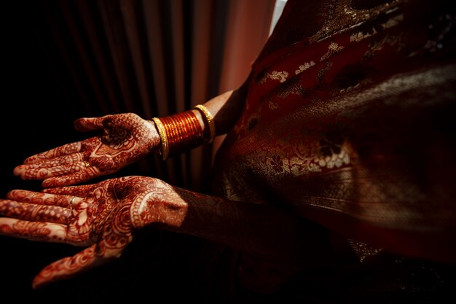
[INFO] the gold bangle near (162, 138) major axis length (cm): 6.3
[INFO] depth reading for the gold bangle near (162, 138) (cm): 34.9
